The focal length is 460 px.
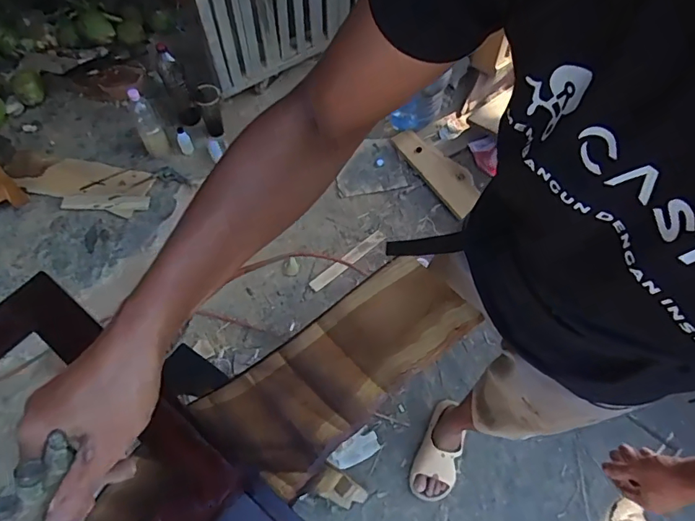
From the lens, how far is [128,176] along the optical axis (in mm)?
1590

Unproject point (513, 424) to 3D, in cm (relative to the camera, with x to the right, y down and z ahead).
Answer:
(29.4, 28.9, 82.1)

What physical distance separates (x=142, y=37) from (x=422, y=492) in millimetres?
1987

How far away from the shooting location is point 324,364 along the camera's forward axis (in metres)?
0.625

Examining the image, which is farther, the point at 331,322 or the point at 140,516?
the point at 331,322

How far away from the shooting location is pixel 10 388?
1.311m

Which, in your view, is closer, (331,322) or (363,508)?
(331,322)

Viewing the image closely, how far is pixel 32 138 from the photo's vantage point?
5.484ft

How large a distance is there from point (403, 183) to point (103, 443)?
149.4 centimetres

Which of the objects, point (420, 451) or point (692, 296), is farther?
point (420, 451)

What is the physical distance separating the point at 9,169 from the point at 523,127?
5.796 ft

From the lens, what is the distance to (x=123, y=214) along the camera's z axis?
1.527m

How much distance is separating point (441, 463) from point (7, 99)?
200.6cm

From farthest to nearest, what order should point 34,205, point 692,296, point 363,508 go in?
1. point 34,205
2. point 363,508
3. point 692,296

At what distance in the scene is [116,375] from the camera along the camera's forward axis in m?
0.323

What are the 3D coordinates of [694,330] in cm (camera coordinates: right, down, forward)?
(21.3, 4.3, 28.5)

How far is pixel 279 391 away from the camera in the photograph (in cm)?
61.1

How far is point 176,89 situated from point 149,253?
58.1 centimetres

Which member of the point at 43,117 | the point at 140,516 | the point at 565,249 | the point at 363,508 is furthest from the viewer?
the point at 43,117

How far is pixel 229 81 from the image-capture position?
1.627 metres

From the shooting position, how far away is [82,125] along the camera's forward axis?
167.7cm

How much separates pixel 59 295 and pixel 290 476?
39.8cm

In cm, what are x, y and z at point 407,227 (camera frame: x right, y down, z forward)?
(21.2, -11.8, 165.1)
